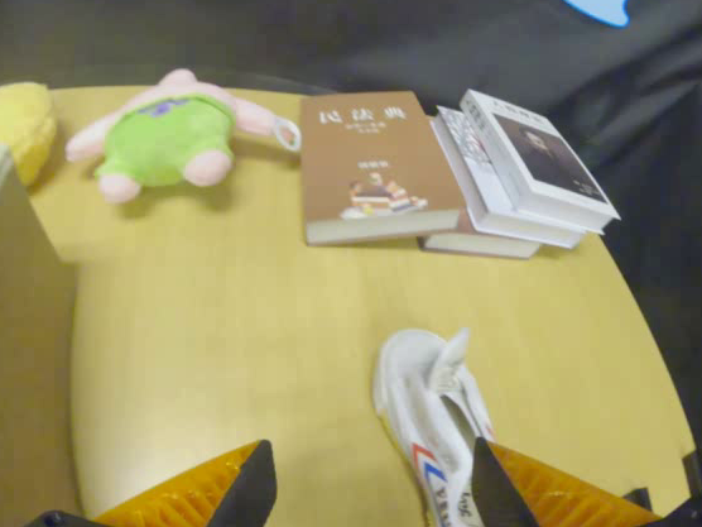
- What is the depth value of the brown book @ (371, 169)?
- 460 millimeters
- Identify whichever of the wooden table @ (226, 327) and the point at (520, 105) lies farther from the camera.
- the point at (520, 105)
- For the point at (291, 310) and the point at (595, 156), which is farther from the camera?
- the point at (595, 156)
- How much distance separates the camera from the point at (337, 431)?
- 319 millimeters
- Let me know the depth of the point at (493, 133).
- 534 millimeters
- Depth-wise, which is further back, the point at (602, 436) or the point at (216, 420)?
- the point at (602, 436)
